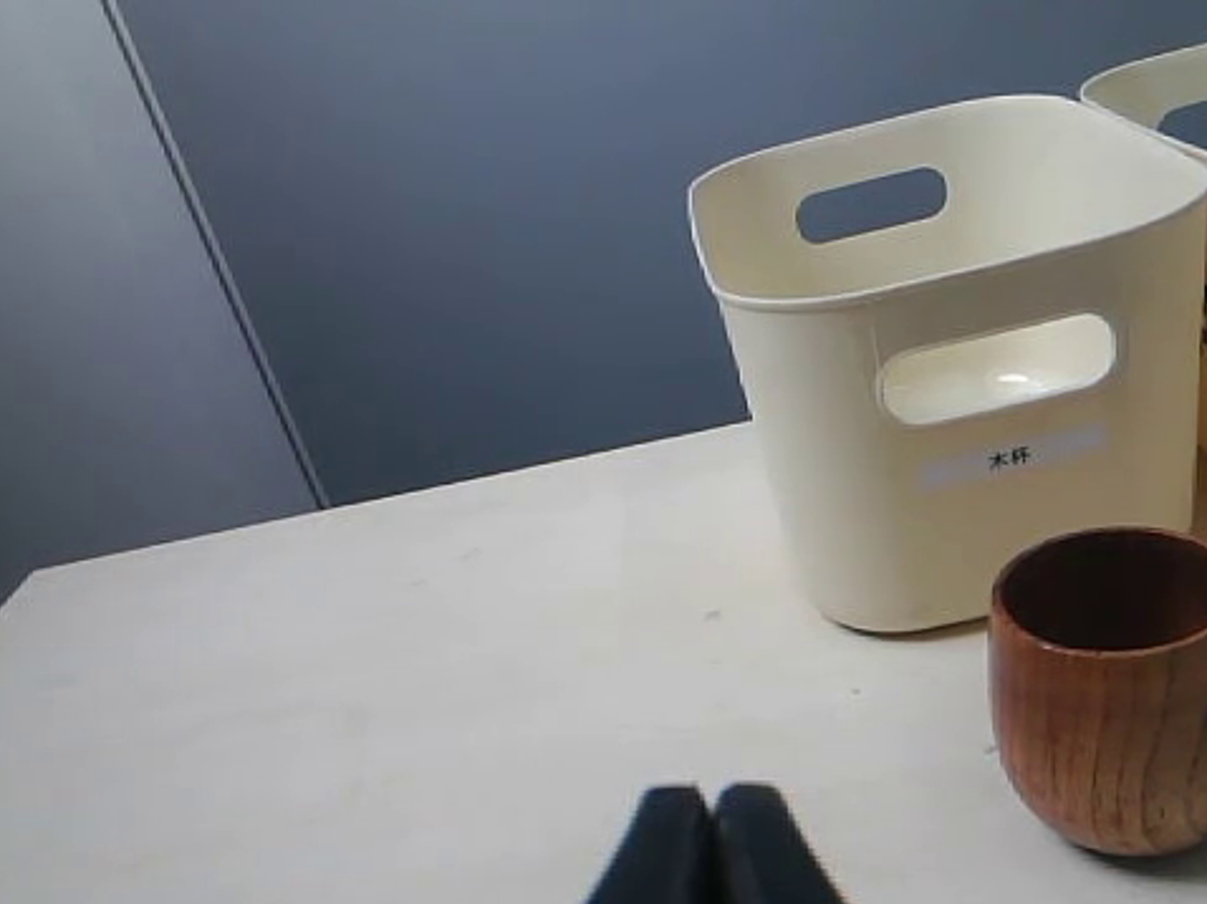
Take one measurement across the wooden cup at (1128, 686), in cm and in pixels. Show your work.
True size ≈ 10.4 cm
Edge pixels: (1128, 529), (1128, 857)
Size in pixels = 857 - 529 = 328 px
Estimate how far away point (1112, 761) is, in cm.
35.0
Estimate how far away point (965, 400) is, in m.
0.67
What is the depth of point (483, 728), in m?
0.52
